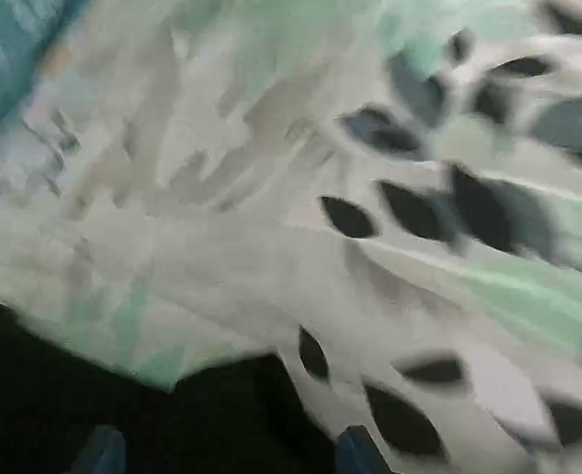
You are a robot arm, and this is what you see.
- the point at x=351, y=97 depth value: 194 millimeters
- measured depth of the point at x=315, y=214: 183 millimeters
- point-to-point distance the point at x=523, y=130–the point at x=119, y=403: 204 millimeters
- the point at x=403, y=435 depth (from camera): 136 millimeters
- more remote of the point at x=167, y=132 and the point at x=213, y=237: the point at x=167, y=132
